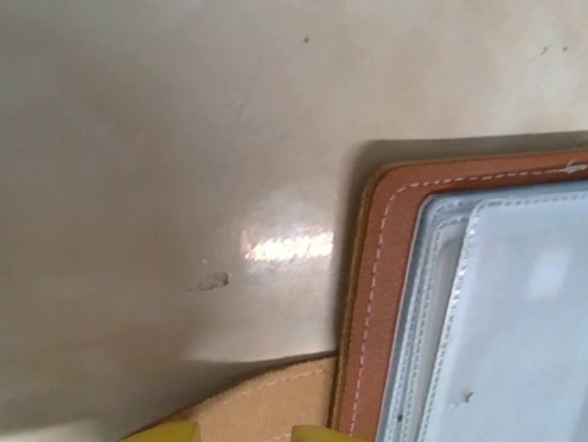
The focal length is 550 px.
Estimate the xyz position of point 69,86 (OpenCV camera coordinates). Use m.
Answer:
(-0.031, -0.019, 0.074)

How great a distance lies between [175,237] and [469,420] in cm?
8.1

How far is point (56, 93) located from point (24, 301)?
33 mm

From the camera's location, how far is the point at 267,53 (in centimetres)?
8.4

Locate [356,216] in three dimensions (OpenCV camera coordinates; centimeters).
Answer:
(1.1, -0.1, 10.2)

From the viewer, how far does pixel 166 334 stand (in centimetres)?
9.6

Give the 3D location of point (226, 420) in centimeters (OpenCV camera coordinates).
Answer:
(-1.4, 4.0, 10.8)

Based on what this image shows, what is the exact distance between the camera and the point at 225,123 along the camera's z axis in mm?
85

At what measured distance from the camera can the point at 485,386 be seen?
0.122m

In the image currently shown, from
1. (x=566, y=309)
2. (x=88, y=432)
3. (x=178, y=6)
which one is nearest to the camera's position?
(x=178, y=6)

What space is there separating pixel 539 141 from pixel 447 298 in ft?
0.118

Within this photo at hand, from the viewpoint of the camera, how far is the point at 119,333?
92 millimetres

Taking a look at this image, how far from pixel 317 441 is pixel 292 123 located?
4.9 centimetres

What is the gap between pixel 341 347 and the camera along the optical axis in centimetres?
11.1

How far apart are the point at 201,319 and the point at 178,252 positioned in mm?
15

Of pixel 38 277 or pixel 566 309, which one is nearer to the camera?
pixel 38 277

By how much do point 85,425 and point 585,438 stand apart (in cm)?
12.4

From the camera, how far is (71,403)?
9.3 centimetres

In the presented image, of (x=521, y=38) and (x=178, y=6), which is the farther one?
(x=521, y=38)

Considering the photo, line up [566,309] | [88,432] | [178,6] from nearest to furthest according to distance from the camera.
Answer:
[178,6], [88,432], [566,309]

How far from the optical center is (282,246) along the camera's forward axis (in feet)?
0.323

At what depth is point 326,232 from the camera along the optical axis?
101 millimetres
